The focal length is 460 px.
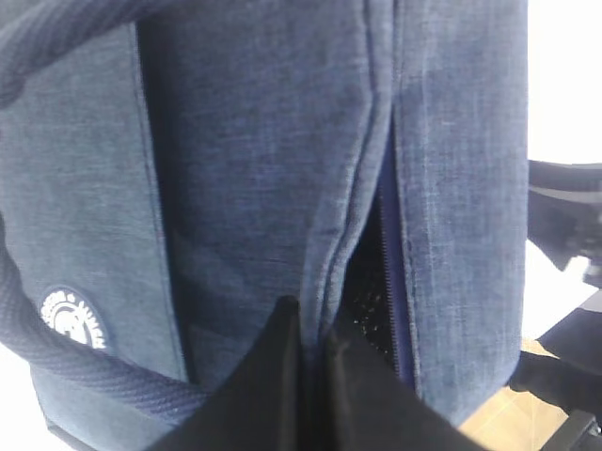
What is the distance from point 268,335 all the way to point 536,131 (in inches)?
22.30

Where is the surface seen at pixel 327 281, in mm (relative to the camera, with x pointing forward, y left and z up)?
(100, -6, -15)

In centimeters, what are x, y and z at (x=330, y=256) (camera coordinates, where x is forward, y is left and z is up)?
(9.9, -0.6, -1.0)

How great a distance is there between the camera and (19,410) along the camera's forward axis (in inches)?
9.62

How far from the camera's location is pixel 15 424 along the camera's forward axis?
24.4 centimetres

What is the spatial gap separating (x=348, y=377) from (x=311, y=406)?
23mm

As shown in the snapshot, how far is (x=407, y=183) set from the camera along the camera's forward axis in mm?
98

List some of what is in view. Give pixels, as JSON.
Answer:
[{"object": "bag", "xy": [236, 169]}]

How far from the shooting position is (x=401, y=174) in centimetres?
9.7

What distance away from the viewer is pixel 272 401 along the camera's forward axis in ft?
0.240

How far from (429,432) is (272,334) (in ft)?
0.130

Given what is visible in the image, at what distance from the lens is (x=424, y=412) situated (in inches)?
2.77

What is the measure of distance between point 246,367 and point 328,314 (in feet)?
0.081

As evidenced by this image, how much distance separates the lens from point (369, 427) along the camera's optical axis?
0.066m

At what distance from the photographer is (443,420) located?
68 mm
